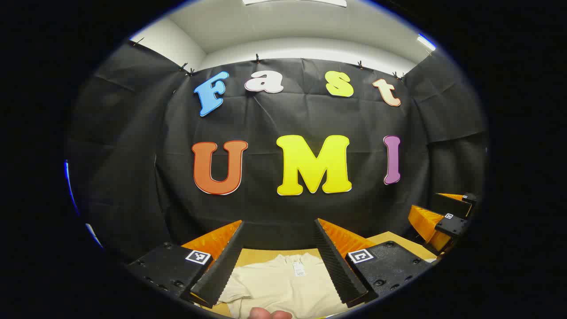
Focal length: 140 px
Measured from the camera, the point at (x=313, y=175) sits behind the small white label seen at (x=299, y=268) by 211 mm.
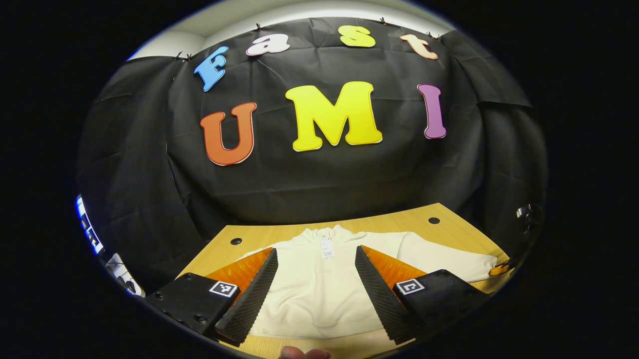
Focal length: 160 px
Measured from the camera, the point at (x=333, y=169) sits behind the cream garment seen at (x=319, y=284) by 290 mm.
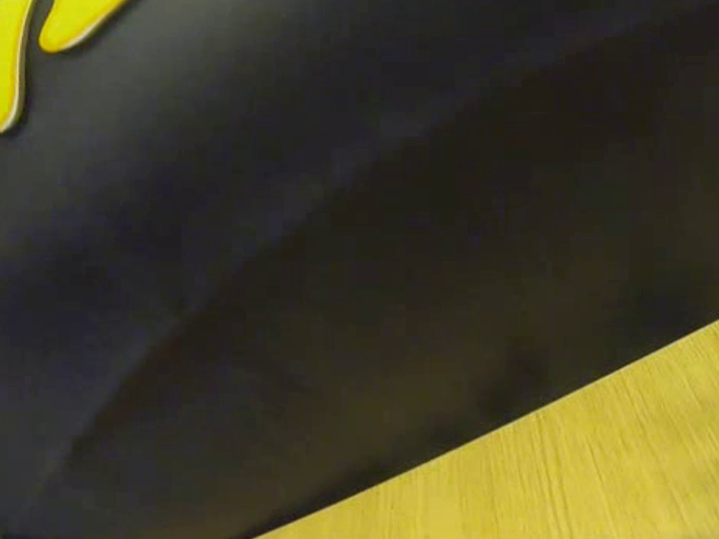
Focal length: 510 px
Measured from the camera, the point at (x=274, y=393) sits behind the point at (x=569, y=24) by 122 mm.
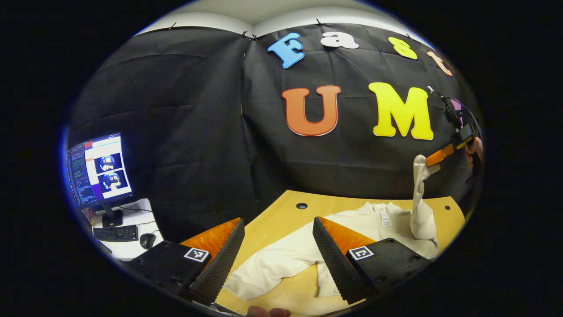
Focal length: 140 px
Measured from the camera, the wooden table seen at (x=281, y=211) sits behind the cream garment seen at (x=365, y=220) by 137 mm.
